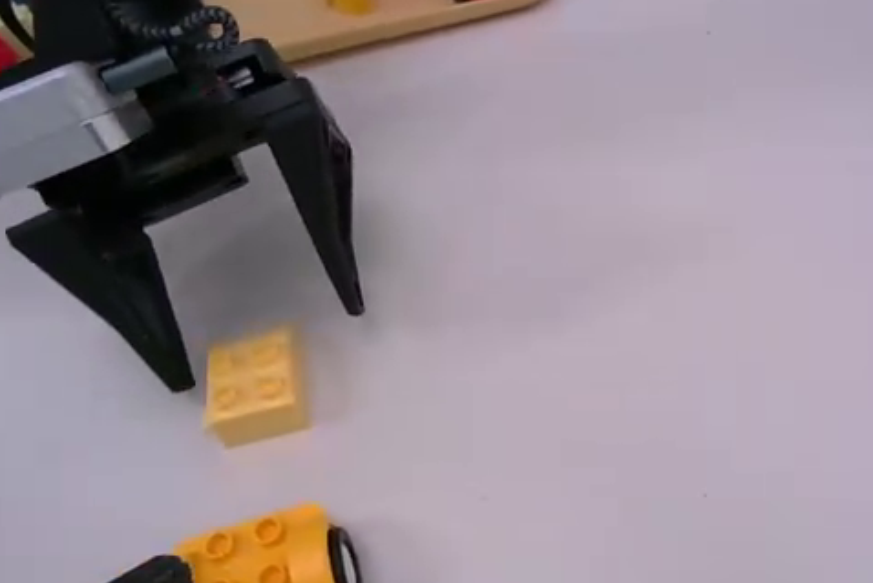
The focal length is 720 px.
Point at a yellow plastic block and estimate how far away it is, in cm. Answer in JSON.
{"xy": [258, 402], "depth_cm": 26.3}
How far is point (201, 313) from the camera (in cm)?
31.5
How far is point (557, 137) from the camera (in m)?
0.373
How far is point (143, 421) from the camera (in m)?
0.283
